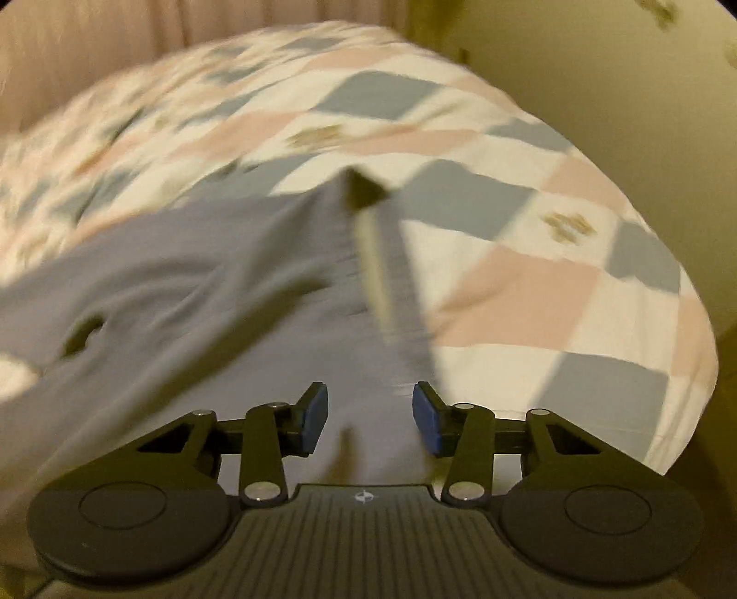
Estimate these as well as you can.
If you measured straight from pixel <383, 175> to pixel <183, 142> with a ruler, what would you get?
Roughly 32.0 cm
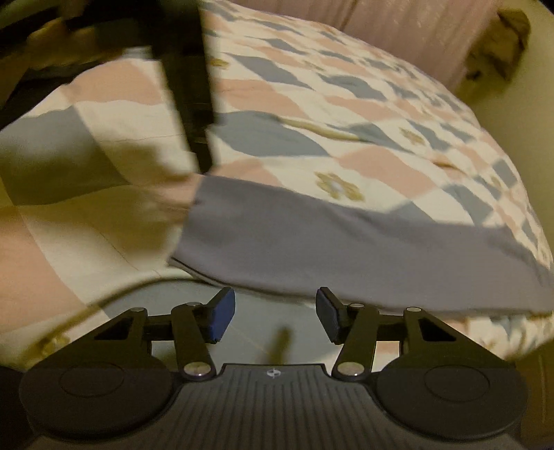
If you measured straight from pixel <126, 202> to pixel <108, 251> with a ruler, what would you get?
Roughly 4.9 cm
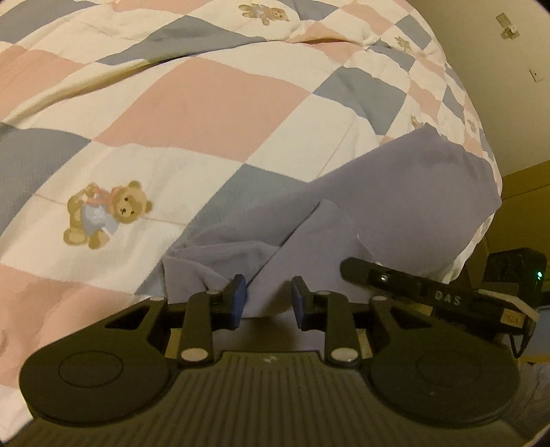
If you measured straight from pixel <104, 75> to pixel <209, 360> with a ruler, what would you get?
Roughly 25.4 cm
